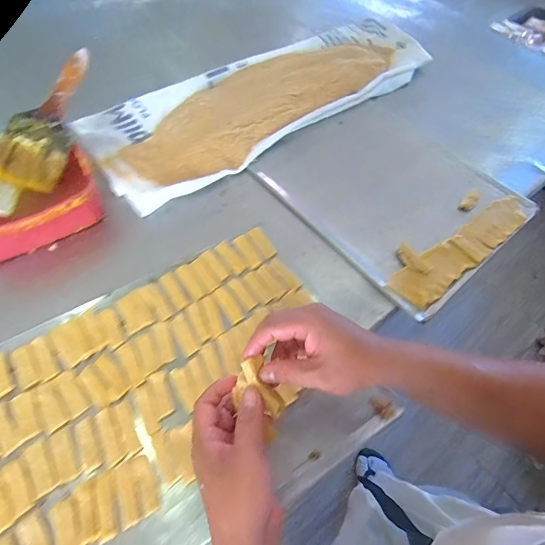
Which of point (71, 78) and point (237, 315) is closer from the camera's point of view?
point (237, 315)

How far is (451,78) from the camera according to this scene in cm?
85.3

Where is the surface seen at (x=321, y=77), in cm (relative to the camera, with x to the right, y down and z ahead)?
(10.7, -42.3, 78.1)

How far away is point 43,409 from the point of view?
1.364 feet

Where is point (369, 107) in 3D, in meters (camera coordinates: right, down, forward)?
(0.199, -0.341, 0.743)

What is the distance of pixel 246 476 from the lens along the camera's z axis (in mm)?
290

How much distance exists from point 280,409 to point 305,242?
28.8 cm

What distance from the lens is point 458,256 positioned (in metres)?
0.554

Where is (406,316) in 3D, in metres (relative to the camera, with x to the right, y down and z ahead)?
(0.188, 0.062, 0.511)

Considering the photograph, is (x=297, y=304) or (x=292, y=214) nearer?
(x=297, y=304)

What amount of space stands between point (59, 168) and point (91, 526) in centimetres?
46.8

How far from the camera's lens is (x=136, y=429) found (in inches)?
16.19

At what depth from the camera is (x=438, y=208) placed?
62.2 cm

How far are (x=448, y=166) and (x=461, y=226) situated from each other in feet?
0.460

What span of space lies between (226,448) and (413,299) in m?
0.336

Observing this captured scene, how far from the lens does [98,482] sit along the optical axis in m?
0.384

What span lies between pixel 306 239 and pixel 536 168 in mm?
499

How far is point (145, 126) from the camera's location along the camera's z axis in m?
0.678

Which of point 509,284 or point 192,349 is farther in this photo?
point 509,284

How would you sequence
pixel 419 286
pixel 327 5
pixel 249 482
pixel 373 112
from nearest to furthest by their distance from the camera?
pixel 249 482 < pixel 419 286 < pixel 373 112 < pixel 327 5

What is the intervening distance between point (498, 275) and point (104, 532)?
1.767 metres

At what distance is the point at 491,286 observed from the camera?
5.505 ft

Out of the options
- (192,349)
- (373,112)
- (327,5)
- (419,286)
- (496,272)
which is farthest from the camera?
(496,272)
